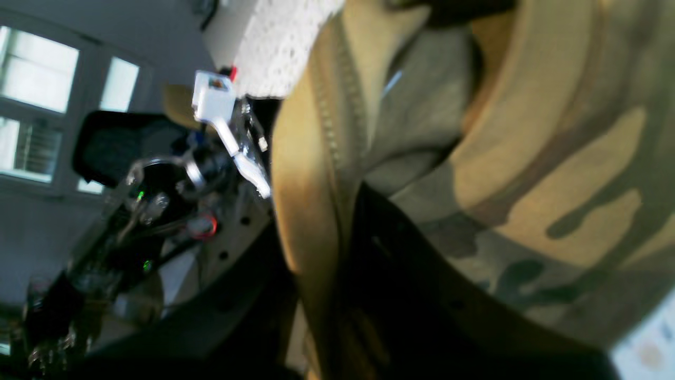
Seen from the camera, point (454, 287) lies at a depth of 6.0 cm.
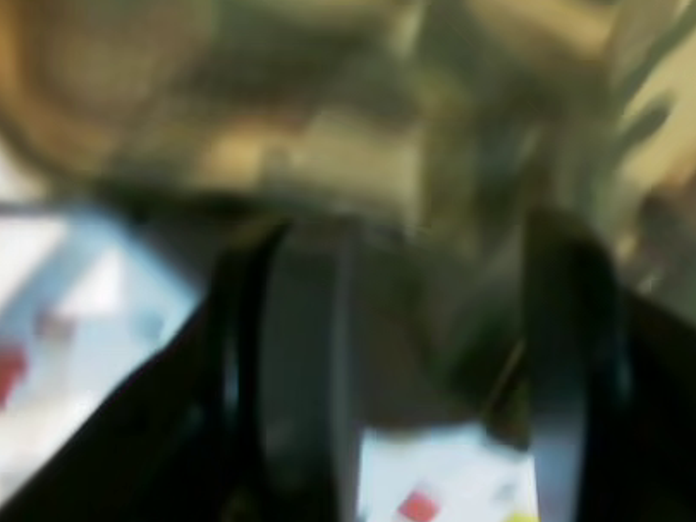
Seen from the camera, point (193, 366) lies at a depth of 8.9 cm.
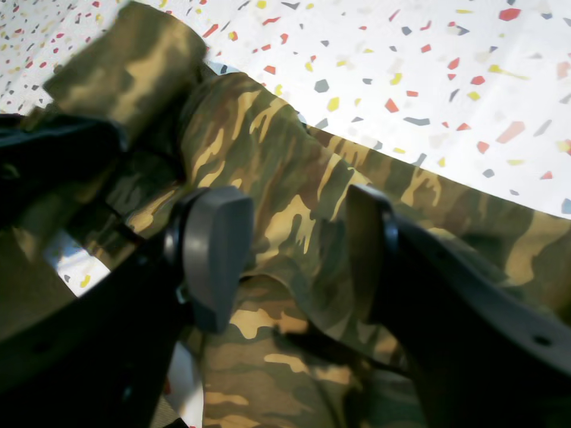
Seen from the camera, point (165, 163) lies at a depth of 30.6 cm.
